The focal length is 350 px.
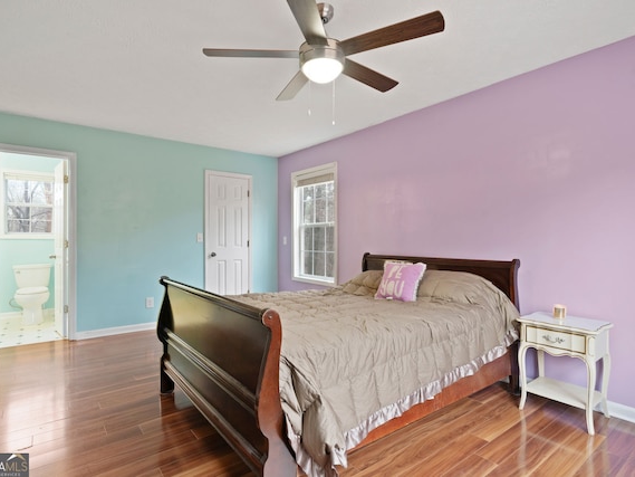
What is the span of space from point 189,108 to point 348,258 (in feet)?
8.19

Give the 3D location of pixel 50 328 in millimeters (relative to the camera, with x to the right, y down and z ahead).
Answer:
(-3518, 1191, 4632)

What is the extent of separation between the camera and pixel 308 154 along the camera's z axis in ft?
17.0

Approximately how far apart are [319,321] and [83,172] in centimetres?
359

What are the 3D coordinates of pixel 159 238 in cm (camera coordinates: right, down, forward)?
(-210, 0, 465)

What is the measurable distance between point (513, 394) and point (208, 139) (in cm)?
437

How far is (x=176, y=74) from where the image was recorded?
2819mm

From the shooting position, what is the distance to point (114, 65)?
105 inches

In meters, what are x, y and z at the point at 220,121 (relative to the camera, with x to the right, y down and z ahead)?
(-1.09, -1.32, 3.96)

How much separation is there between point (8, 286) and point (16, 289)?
107mm

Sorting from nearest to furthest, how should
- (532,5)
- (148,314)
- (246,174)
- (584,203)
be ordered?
1. (532,5)
2. (584,203)
3. (148,314)
4. (246,174)

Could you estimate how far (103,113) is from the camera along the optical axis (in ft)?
12.1

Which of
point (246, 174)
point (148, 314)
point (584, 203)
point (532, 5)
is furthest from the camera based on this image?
point (246, 174)

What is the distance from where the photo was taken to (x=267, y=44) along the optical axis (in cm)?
239

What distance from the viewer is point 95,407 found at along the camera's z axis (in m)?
2.48

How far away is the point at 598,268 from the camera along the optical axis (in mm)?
2499

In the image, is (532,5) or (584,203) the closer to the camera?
(532,5)

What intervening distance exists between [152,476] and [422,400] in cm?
150

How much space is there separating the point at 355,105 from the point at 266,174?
2.53 m

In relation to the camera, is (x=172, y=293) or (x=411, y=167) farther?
(x=411, y=167)

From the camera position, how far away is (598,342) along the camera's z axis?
226 centimetres

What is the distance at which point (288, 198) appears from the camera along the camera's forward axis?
5.57m
